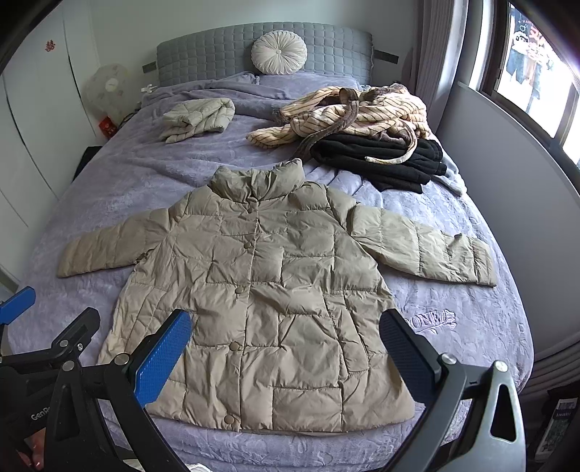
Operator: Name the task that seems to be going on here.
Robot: Folding a jacket
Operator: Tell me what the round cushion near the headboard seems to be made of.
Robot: It seems to be made of soft, pleated fabric.
Operator: Depth reading at the spot at (x=346, y=316)? No need to be exact.
Robot: About 41 cm.
Operator: What depth does the camera see the spot at (x=275, y=425) at? No need to be exact.
Robot: About 28 cm.
Operator: I want to know how far the bed seen at (x=471, y=327) is from the camera. No need to be exact.
Robot: About 40 cm.
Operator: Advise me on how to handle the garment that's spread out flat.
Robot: Fold the sleeves inward first
Operator: farther from camera: the spot at (x=237, y=384) or the spot at (x=400, y=145)?
Robot: The spot at (x=400, y=145).
